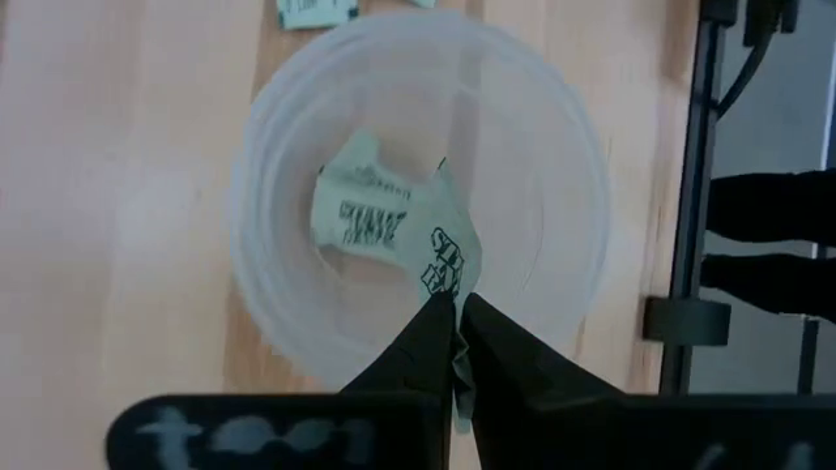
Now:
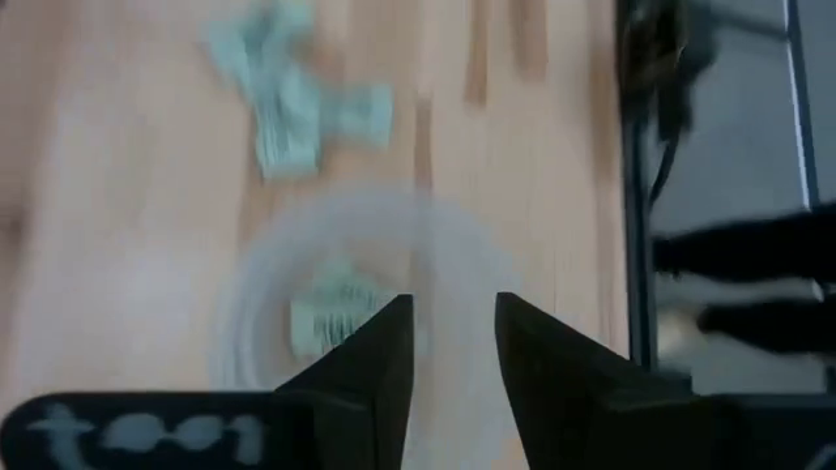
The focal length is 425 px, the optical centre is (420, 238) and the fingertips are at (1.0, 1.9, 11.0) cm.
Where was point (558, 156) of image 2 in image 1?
[624, 52]
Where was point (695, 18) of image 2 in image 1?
out of view
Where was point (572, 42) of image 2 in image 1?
out of view
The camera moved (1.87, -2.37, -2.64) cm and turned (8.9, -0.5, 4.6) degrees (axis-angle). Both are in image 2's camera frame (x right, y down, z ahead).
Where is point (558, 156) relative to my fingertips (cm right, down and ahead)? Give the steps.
Same point in image 1: (624, 52)
Lens distortion: small
Without the rotation = (624, 52) rotated by (-8.9, 0.5, -4.6) degrees = (605, 111)
Shift in x = 605 − 558 = 47 px
Pixels from centre = 605 − 420 = 185 px
Depth = (focal length × move right − pixels from centre × move ahead) / shift = (425 × 1.87 − 185 × (-2.64)) / 47 = (794.75 − (-488.4)) / 47 = 1283.15 / 47 = 27.3 cm
Right of the camera = (x − centre x) × depth / focal length = (558 − 420) × 27.3 / 425 = 8.9 cm
Down from the camera = (y − centre y) × depth / focal length = (156 − 238) × 27.3 / 425 = -5.3 cm
From the fingertips = (right, down, depth) − fingertips = (8.9, -5.3, 27.3) − (1.0, 1.9, 11.0) = (7.9, -7.2, 16.3) cm
Between the fingers? no
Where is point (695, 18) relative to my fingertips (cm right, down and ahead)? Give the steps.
Same point in image 1: out of view, so can't triangulate
Estimated depth ≈ 25.6 cm
Right of the camera ≈ 16.8 cm
Down from the camera ≈ -13.5 cm
From the fingertips = (right, down, depth) − fingertips = (16.8, -13.5, 25.6) − (1.0, 1.9, 11.0) = (15.8, -15.4, 14.6) cm
Between the fingers? no
